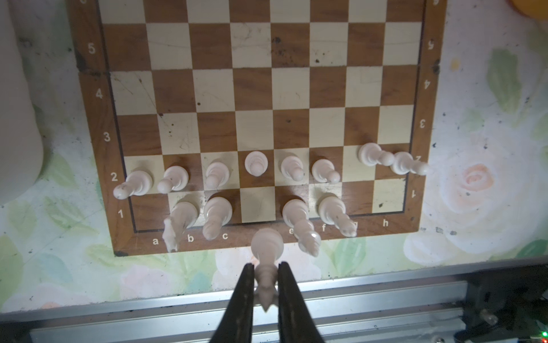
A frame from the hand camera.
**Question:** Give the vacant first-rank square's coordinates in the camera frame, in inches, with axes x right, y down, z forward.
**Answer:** (-0.3, 1.1, 5.6)

